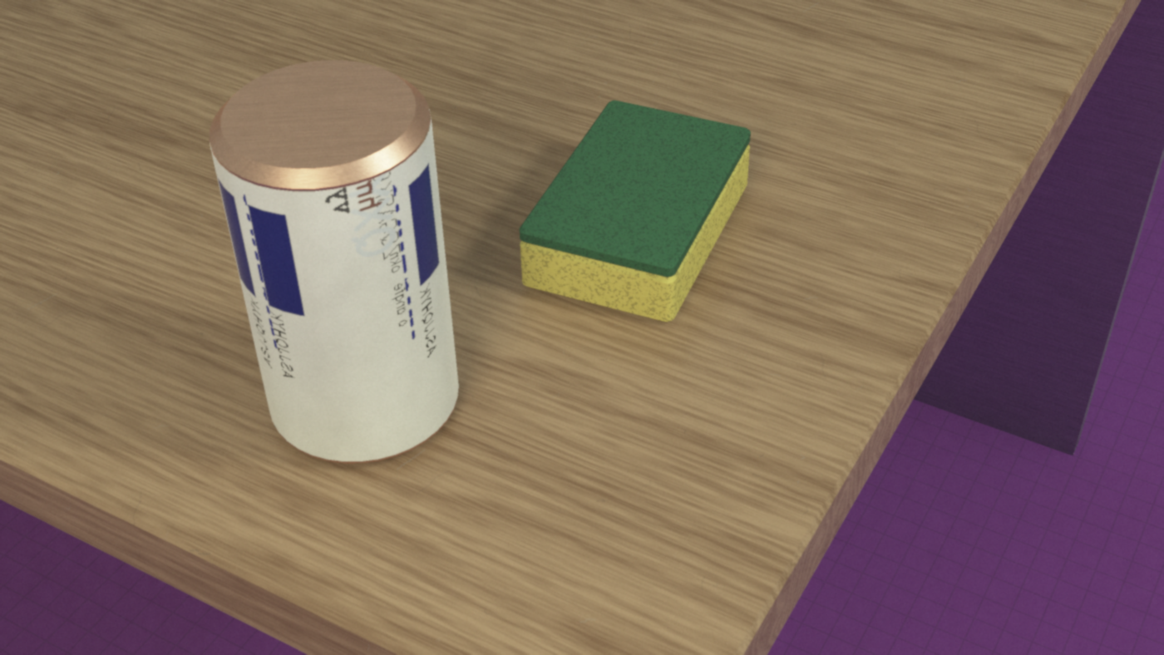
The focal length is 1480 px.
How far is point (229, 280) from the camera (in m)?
0.576
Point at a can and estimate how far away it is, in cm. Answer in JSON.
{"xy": [340, 256], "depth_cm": 43.8}
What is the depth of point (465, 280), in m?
0.573
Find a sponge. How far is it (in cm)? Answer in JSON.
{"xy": [636, 209], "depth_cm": 55.8}
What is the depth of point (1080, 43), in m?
0.693
